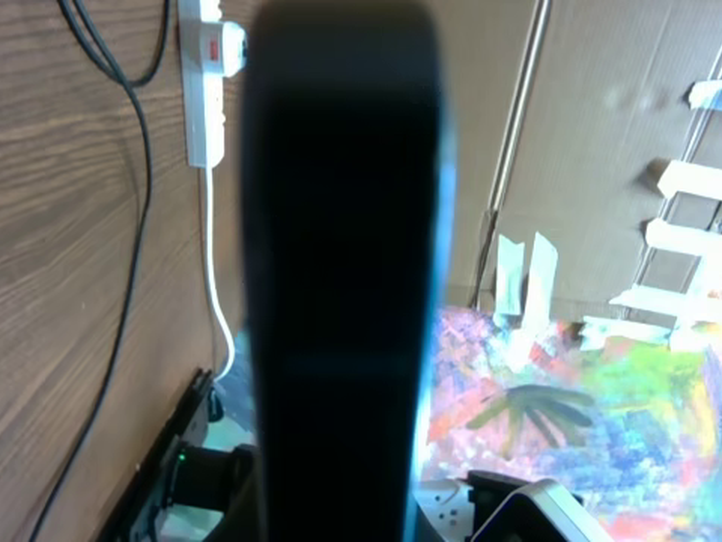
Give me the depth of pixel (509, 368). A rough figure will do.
about 1130mm

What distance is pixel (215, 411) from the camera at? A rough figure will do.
about 686mm

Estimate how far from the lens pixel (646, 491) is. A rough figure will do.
about 1267mm

